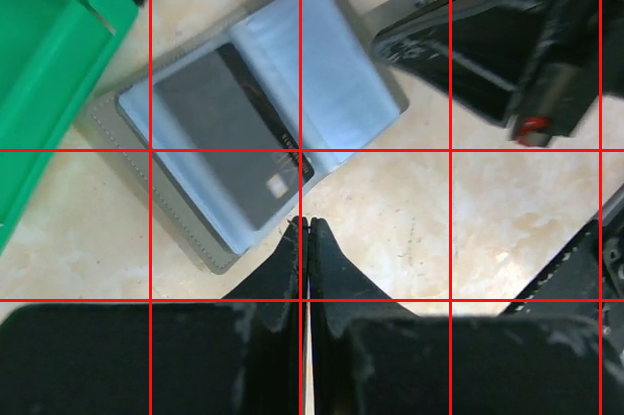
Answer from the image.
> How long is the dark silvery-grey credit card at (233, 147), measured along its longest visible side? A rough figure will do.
approx. 8 cm
